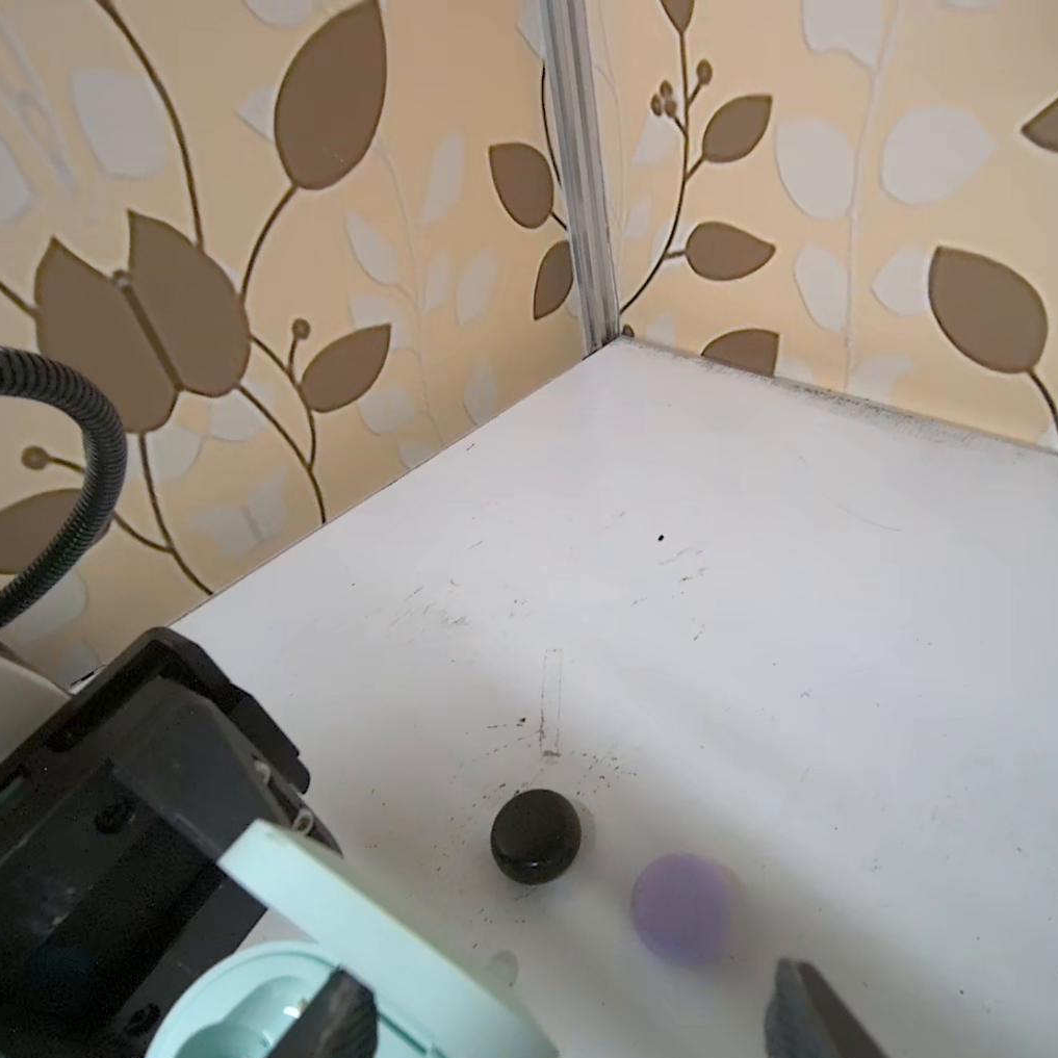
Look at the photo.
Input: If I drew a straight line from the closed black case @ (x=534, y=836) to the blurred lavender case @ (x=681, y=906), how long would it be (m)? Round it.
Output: 0.08 meters
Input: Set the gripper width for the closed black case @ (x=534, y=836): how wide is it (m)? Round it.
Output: 0.05 meters
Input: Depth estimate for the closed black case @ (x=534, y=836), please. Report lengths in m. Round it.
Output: 0.37 meters
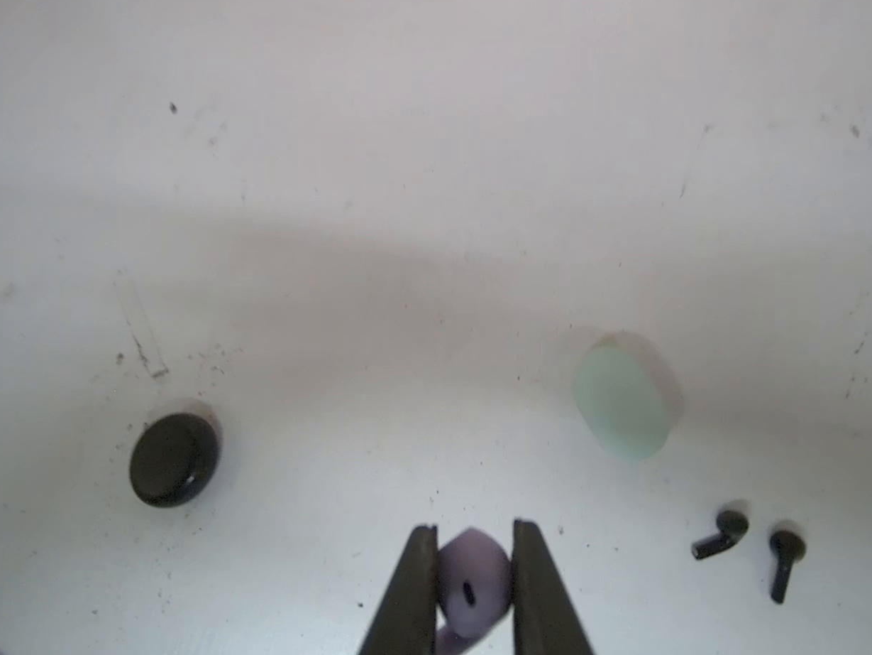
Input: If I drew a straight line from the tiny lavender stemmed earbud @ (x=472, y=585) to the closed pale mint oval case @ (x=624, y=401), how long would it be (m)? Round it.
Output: 0.20 meters
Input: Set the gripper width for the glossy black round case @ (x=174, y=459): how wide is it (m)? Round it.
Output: 0.05 meters
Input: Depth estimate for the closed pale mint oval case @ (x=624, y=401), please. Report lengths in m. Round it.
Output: 0.26 meters
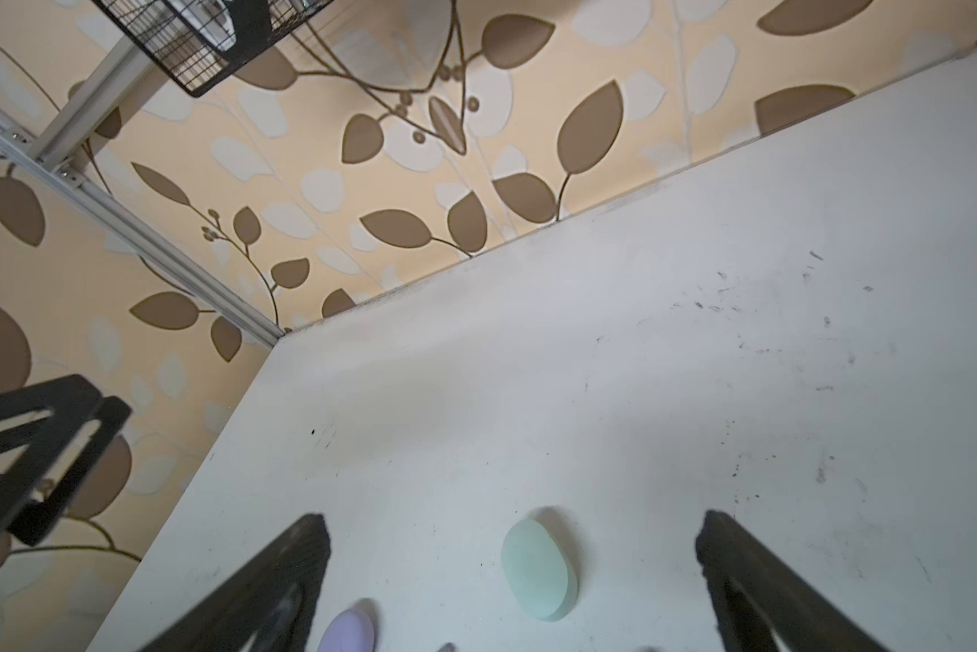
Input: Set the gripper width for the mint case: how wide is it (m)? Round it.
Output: 0.05 meters
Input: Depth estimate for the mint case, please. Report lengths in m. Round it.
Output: 0.25 meters
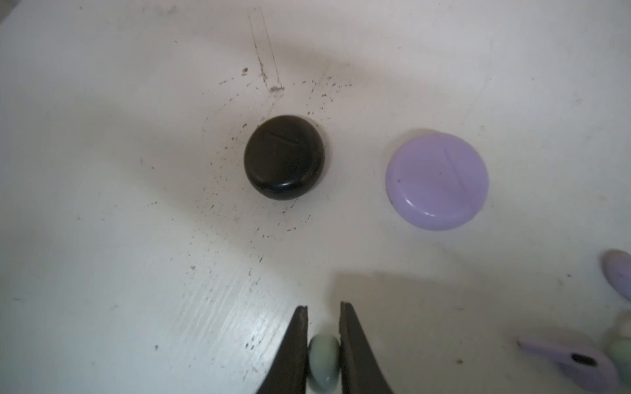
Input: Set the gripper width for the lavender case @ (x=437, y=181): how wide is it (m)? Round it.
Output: 0.05 meters
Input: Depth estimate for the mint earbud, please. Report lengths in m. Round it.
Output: 0.08 meters
